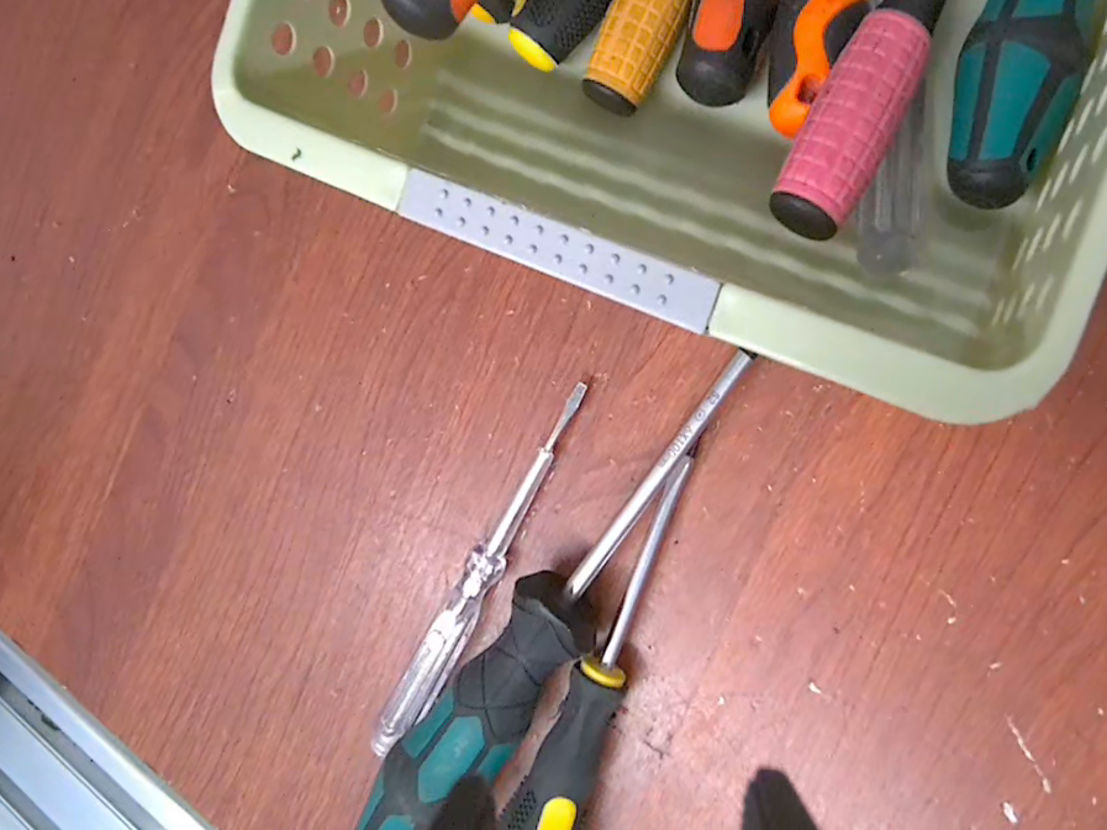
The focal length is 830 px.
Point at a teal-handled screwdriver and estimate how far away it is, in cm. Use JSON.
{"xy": [464, 738], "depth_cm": 24.5}
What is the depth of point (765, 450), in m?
0.252
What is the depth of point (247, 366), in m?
0.313
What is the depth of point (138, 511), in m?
0.324
